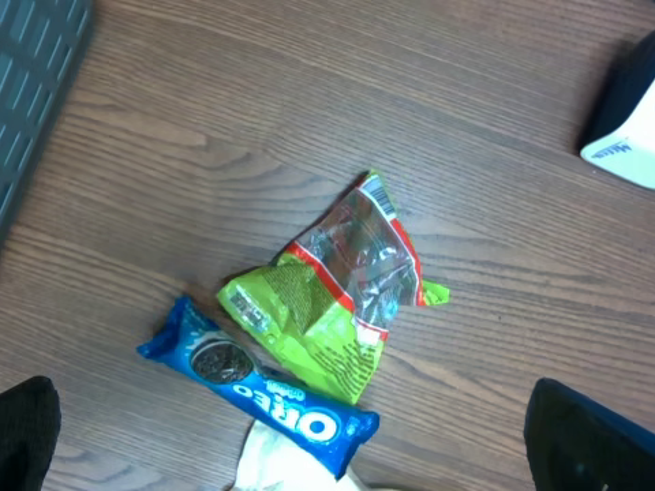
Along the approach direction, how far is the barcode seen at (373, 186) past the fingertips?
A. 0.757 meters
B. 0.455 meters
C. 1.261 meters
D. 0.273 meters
D
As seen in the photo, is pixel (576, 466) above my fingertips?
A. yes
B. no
B
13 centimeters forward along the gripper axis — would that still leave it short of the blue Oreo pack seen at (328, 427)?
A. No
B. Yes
B
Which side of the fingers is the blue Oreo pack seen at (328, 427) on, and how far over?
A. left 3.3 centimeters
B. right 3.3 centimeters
B
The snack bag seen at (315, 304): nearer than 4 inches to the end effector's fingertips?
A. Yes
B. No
B
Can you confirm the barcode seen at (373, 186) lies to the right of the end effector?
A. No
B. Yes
B
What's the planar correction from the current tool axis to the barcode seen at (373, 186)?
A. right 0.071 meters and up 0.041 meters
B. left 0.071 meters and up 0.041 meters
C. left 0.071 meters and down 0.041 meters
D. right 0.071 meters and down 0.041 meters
D
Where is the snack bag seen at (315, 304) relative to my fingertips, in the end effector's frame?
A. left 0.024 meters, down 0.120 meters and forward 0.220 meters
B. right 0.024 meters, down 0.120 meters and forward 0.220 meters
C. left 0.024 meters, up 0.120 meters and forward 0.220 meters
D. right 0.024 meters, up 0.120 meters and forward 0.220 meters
B
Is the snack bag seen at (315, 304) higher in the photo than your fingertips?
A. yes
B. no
A
